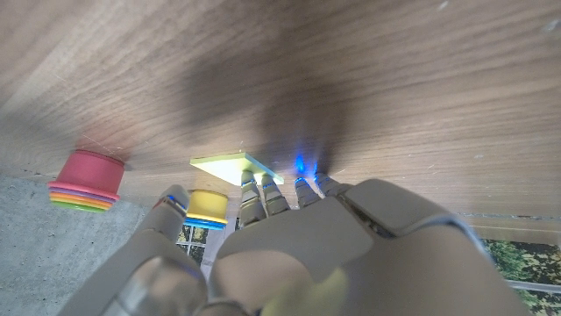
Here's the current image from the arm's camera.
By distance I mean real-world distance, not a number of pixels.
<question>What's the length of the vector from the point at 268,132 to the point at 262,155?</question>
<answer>4.2 cm</answer>
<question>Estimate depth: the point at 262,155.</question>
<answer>17.9 cm</answer>
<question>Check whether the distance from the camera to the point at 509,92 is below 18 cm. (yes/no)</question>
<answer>Yes</answer>
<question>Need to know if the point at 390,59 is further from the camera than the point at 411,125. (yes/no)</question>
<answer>No</answer>
